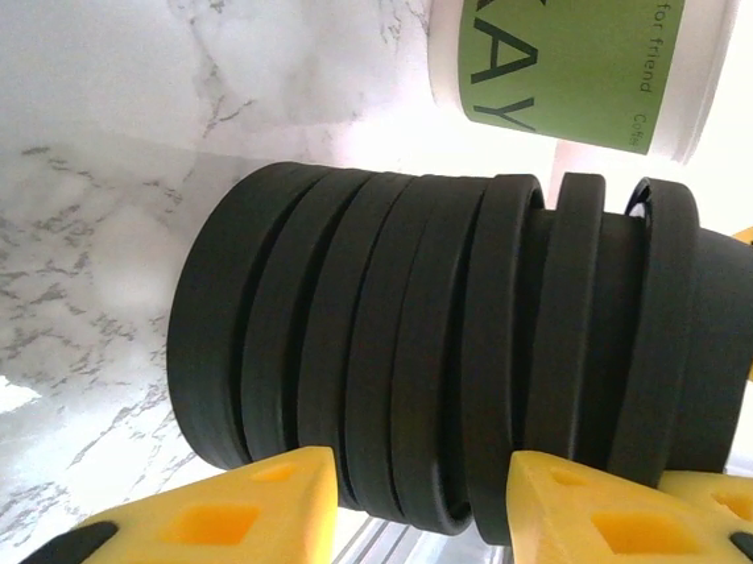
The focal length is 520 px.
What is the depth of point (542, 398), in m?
0.089
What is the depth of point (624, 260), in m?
0.095
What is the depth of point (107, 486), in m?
0.103
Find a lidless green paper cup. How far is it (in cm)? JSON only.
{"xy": [611, 73], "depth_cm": 18.8}
